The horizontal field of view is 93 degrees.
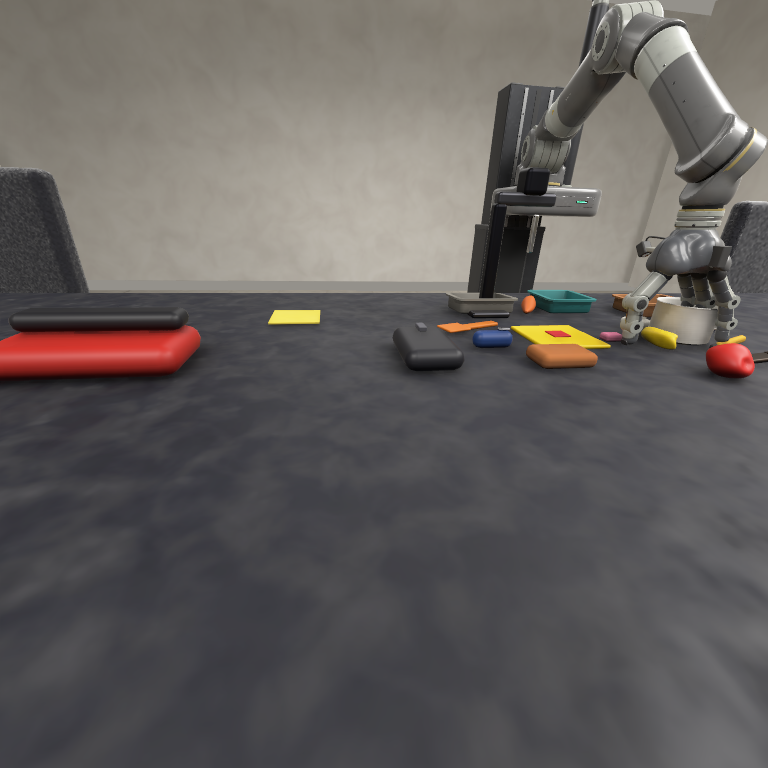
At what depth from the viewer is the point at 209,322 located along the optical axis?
72.9cm

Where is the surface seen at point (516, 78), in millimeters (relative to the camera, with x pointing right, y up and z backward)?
(1719, 3964, -4718)

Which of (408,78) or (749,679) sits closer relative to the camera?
(749,679)

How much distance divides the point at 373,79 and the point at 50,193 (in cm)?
475.7

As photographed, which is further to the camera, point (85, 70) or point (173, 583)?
point (85, 70)

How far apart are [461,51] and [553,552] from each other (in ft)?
19.95

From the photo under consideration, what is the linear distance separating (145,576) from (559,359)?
54.2 centimetres

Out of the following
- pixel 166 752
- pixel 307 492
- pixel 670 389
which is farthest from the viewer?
pixel 670 389

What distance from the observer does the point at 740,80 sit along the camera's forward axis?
4.19 metres

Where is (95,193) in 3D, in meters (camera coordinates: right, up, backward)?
(-3.647, 2.408, -4.596)

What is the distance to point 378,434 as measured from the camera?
37.8cm

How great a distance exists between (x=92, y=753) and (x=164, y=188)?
590.8cm

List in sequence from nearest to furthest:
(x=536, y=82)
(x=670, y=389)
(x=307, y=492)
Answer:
1. (x=307, y=492)
2. (x=670, y=389)
3. (x=536, y=82)

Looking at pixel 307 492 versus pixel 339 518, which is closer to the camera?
pixel 339 518

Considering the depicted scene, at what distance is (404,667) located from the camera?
7.26 inches

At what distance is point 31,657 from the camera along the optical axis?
0.602ft

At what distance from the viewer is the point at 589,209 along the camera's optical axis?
112.1 cm

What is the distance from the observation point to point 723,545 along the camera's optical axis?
0.26 meters

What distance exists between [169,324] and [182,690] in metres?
0.46

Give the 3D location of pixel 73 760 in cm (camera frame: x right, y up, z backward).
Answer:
(-12.8, -15.5, -15.0)

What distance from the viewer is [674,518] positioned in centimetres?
28.3

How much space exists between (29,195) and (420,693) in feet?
5.16

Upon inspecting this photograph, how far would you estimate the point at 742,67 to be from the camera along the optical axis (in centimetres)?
416.4
